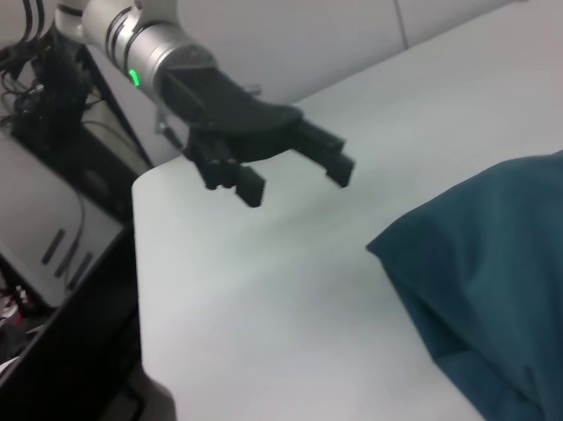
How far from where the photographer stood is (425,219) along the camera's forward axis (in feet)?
1.391

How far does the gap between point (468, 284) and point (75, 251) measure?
1.348 metres

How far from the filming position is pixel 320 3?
789 mm

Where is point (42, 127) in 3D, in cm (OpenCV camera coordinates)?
(-52.7, -18.3, 137.1)

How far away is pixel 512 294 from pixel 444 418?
8.8cm

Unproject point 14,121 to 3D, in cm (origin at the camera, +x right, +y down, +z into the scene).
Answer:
(-57.8, -19.3, 134.9)

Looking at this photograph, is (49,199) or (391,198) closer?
(391,198)

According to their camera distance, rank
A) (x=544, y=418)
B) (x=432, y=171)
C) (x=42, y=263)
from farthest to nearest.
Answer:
(x=42, y=263)
(x=432, y=171)
(x=544, y=418)

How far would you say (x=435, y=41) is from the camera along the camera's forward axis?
2.737 feet

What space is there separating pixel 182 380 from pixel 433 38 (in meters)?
0.592

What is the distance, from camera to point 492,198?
1.300 ft

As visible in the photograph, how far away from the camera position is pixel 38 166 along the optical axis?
1.461 m

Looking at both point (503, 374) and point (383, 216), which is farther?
point (383, 216)

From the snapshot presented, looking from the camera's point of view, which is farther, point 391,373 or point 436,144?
point 436,144

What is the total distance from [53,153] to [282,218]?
1.032 metres

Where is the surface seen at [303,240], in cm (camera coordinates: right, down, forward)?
(2.1, 2.9, 57.6)

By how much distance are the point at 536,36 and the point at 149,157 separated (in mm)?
521

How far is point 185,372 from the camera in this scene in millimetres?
491

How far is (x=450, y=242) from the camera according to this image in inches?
16.21

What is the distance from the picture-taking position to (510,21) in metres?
0.795

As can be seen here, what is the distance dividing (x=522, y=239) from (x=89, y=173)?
1.333m

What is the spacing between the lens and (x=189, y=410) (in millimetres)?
457

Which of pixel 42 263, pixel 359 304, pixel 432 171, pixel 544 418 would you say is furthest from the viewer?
pixel 42 263
